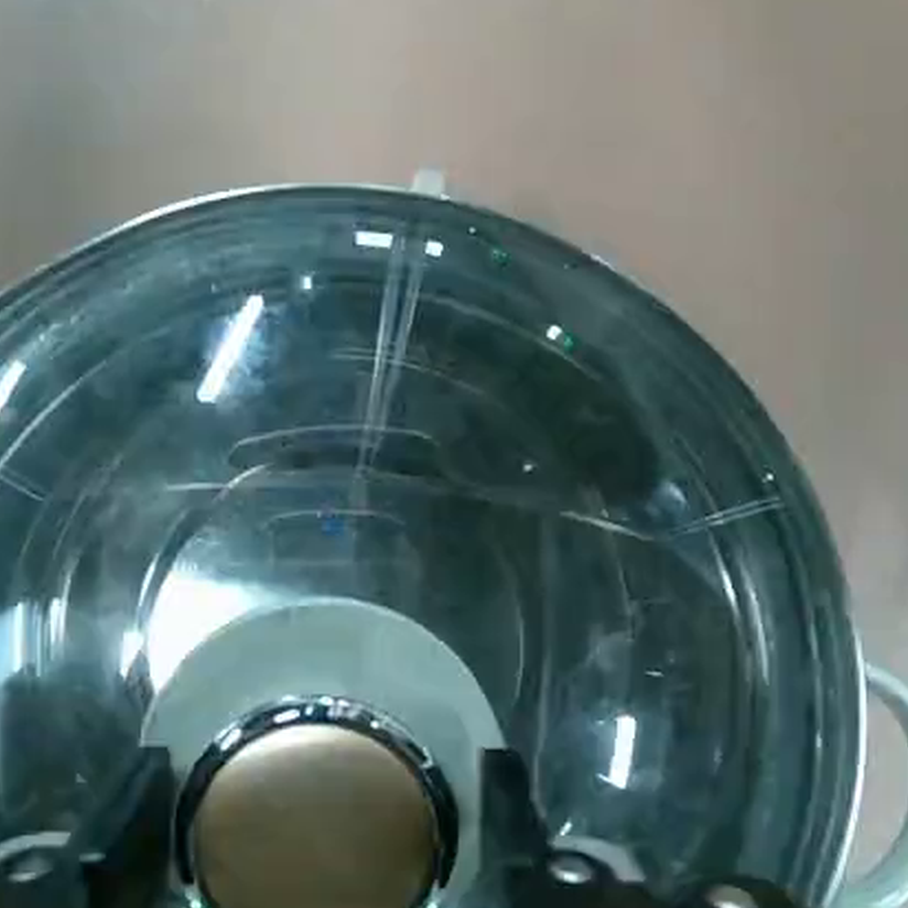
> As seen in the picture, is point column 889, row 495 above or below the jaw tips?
Above
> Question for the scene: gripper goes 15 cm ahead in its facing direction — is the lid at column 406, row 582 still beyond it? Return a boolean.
False
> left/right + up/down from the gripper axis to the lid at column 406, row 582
1.5 cm right, then 2.6 cm up
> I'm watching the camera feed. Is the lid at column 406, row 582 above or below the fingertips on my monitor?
Above
